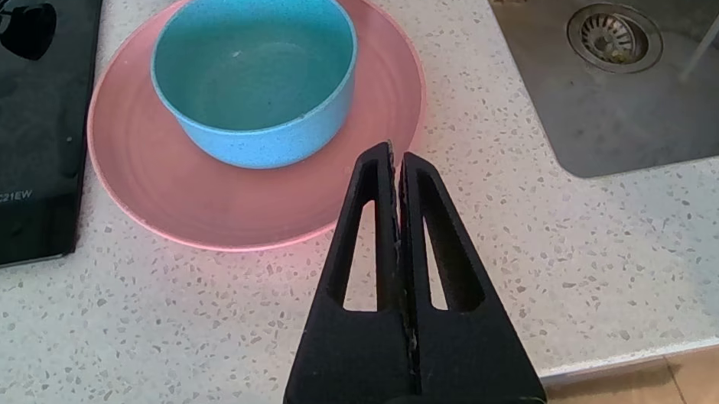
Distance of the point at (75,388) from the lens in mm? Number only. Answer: 212
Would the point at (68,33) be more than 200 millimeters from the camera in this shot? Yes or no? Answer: Yes.
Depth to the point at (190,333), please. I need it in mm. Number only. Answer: 223
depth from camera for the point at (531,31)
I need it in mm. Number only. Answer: 566
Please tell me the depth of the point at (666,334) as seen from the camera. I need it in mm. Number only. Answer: 225
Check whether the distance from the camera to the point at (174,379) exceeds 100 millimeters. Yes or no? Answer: Yes.
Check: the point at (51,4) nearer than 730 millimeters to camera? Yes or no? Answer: Yes.
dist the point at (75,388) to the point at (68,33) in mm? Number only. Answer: 211
